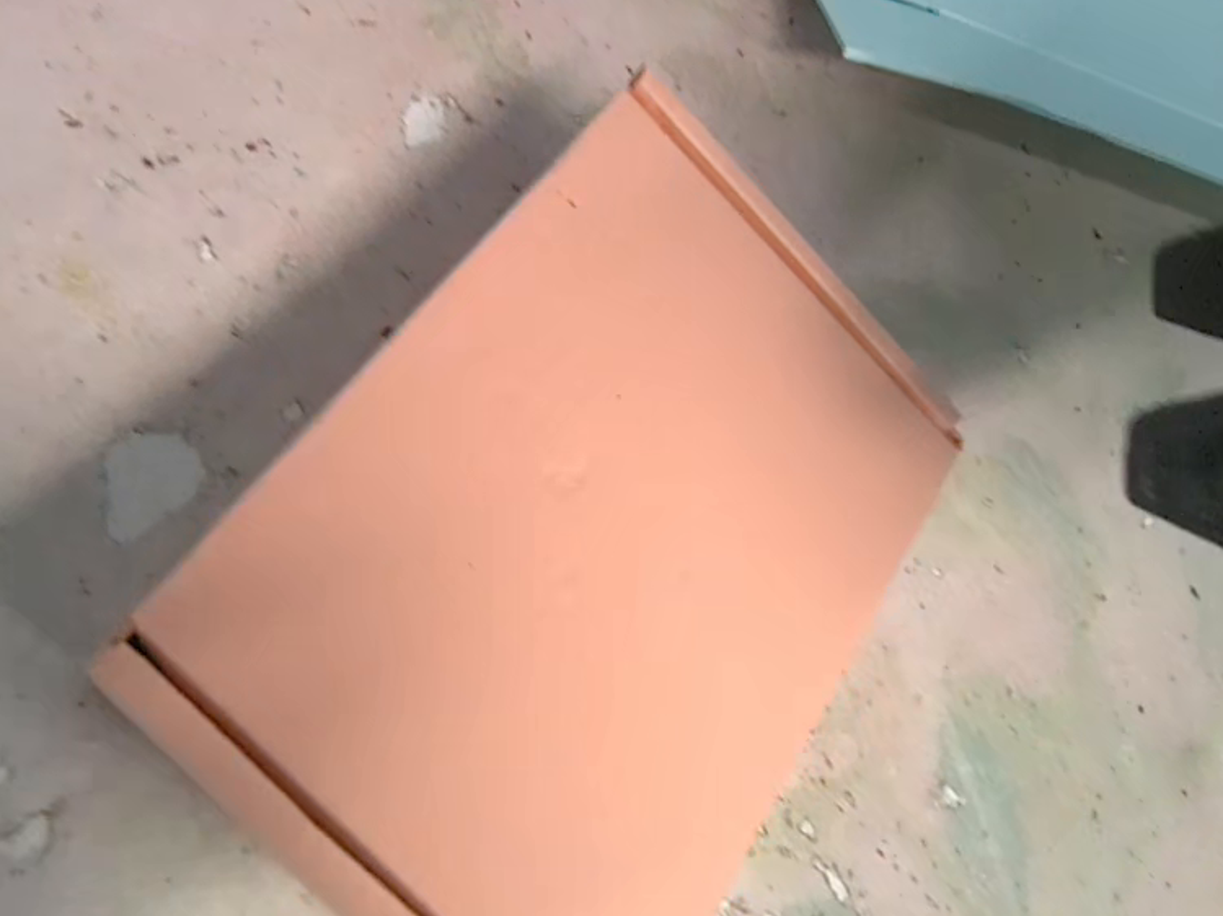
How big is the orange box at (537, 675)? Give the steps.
Physical size ≈ 15.3 cm
Edges: (328, 901), (870, 319)
Size in the image = sqrt((870 - 328)^2 + (901 - 319)^2) = 795 px
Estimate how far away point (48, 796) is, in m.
0.191
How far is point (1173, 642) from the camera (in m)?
0.311
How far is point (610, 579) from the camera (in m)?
0.196
